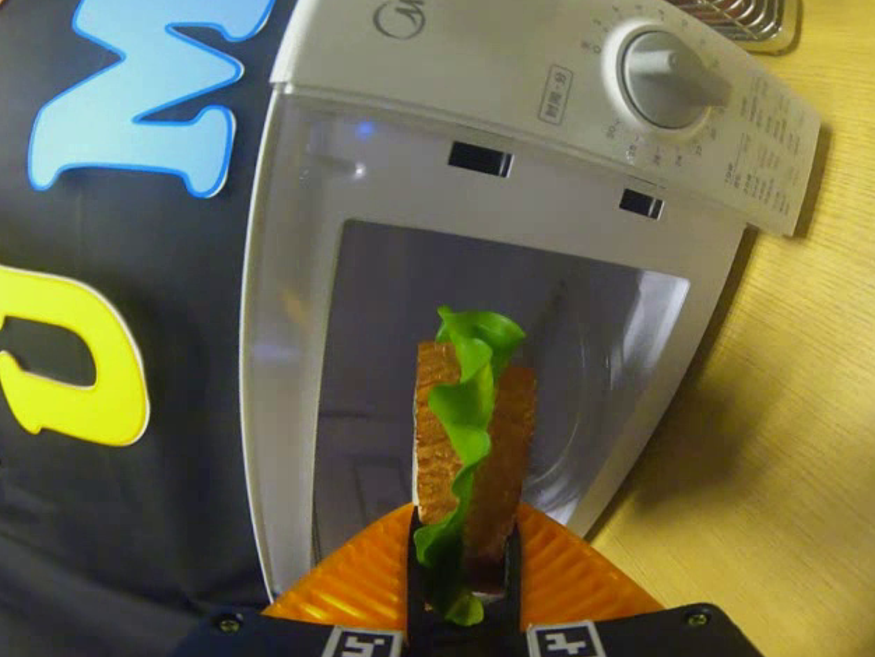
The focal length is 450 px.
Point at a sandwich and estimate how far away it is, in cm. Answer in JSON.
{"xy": [484, 491], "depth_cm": 11.5}
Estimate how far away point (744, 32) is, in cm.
16.9
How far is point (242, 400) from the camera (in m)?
0.152
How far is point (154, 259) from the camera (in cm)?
44.7
